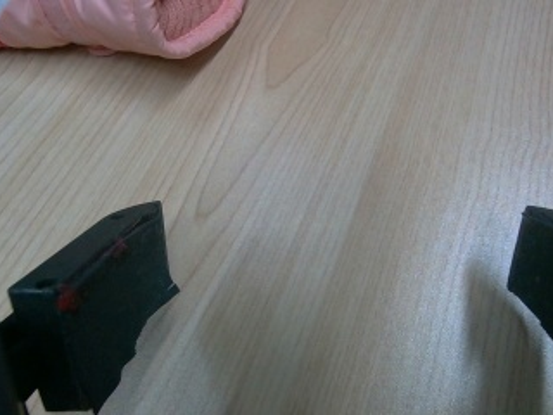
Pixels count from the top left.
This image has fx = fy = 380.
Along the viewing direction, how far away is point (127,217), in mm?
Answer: Maybe 86 mm.
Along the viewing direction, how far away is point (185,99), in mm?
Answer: Maybe 153 mm.
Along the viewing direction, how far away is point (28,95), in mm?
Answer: Maybe 171 mm.
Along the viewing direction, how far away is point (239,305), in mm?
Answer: Maybe 109 mm.
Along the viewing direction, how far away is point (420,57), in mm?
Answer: Maybe 141 mm.
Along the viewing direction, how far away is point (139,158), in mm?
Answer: Maybe 142 mm.
